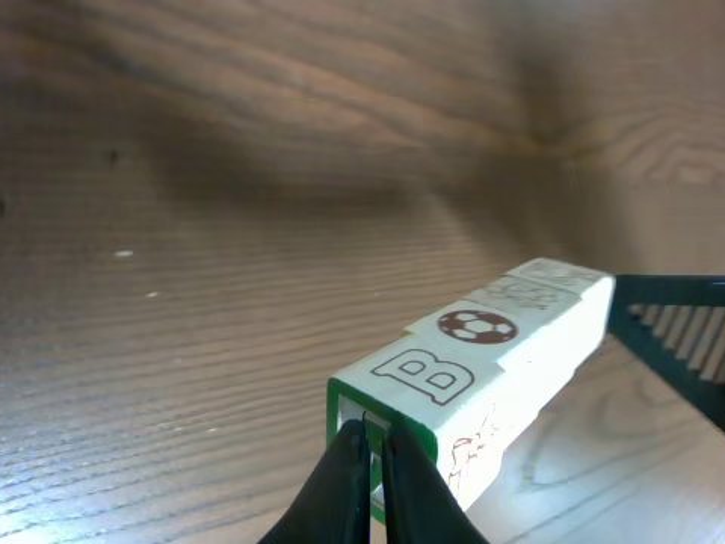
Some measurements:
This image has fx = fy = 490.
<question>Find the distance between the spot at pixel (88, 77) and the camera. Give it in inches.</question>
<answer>~7in</answer>
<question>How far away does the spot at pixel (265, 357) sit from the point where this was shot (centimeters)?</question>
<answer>~21cm</answer>
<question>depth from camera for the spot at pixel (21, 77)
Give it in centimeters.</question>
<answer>~16cm</answer>
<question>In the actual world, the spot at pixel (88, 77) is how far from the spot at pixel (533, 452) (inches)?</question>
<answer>~13in</answer>
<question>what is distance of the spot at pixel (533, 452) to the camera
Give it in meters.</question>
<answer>~0.33m</answer>
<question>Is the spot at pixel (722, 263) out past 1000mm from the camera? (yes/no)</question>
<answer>no</answer>
